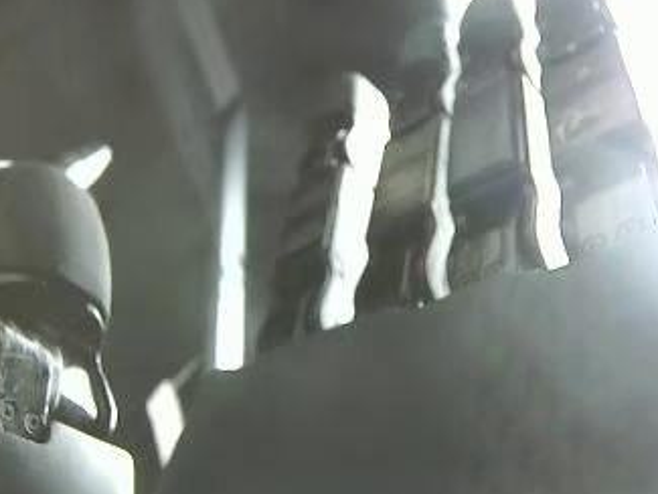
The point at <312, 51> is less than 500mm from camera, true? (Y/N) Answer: N.
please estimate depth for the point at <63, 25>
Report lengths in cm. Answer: Looks like 82.7cm.
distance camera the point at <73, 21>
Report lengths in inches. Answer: 32.6in from the camera.
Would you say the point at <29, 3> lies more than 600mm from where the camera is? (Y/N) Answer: Y.
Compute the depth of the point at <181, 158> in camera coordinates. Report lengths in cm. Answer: It's 87.8cm away.
